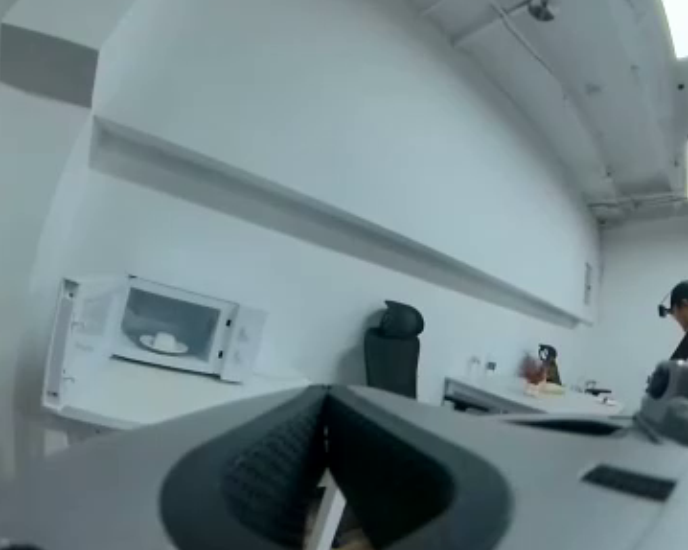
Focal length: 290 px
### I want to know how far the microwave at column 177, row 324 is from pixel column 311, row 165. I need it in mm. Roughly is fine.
789

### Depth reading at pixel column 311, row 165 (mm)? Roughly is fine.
1133

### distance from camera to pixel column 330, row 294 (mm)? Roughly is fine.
1384

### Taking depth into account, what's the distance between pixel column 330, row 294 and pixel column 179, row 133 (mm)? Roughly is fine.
943

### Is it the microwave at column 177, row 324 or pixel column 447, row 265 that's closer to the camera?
microwave at column 177, row 324

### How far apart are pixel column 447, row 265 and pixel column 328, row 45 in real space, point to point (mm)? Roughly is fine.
1442

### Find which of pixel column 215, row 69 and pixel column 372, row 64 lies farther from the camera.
pixel column 372, row 64

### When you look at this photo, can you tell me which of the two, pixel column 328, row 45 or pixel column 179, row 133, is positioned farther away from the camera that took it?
pixel column 328, row 45

